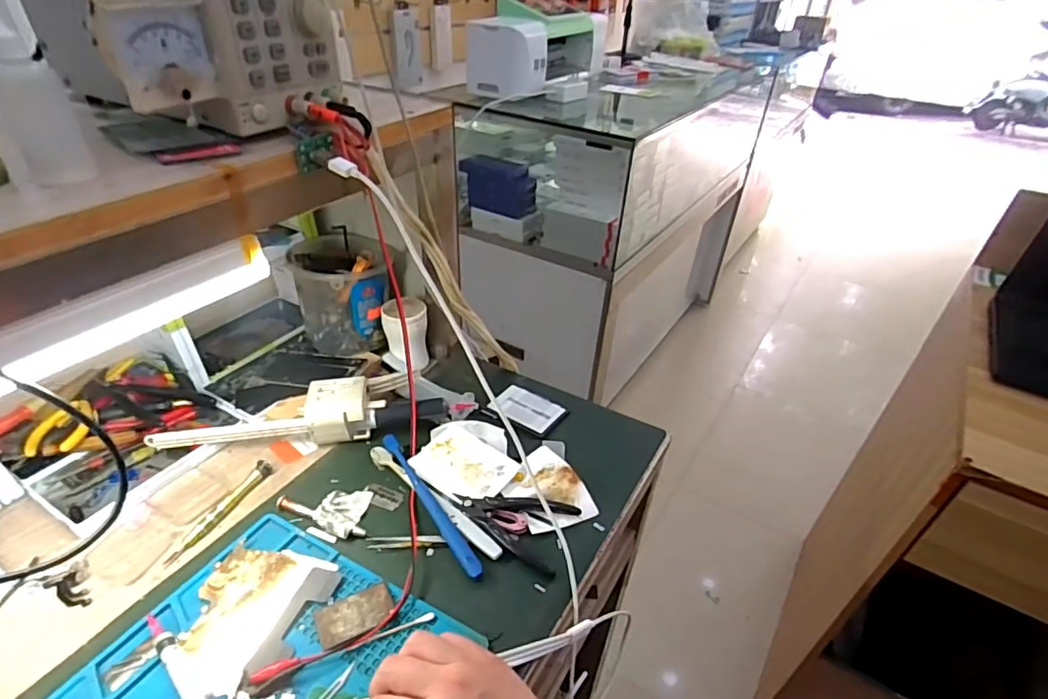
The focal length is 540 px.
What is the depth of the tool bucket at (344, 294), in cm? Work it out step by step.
Opposite edges: (338, 231), (338, 357)
Actual size: about 16.3 cm
Size in the image = 357 - 231 = 126 px
Distance from the camera = focal length * actual size / size in the image = 540 * 16.3 / 126 = 69.9 cm
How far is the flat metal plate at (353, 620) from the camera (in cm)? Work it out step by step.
Opposite edges: (317, 633), (393, 600)
Actual size: about 6.8 cm
Size in the image = sqrt((393 - 317)^2 + (633 - 600)^2) = 83 px
Distance from the camera = focal length * actual size / size in the image = 540 * 6.8 / 83 = 44.2 cm
